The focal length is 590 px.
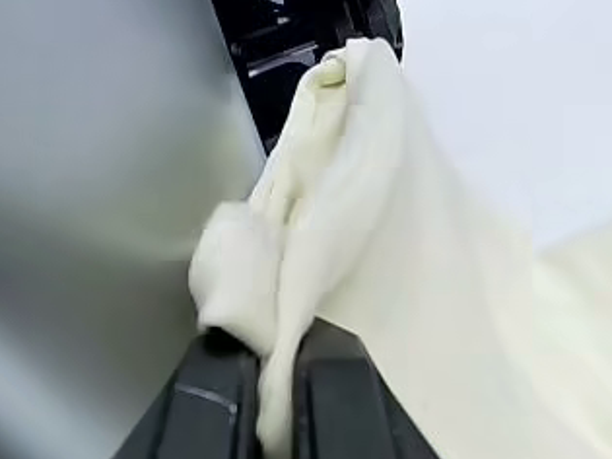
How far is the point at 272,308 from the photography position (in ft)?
0.264

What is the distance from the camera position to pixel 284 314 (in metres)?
0.080

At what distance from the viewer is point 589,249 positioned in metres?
0.273

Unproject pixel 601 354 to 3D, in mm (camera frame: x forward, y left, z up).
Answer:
(208, -103, -44)

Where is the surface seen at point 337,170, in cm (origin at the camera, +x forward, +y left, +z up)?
(11.3, -0.6, 1.1)

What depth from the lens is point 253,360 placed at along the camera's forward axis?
0.240 feet

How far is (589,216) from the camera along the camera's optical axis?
0.967 feet

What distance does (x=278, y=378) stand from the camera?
7.2 cm

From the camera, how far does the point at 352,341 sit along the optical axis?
0.250ft

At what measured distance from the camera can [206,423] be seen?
63mm

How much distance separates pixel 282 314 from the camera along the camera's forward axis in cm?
8.0
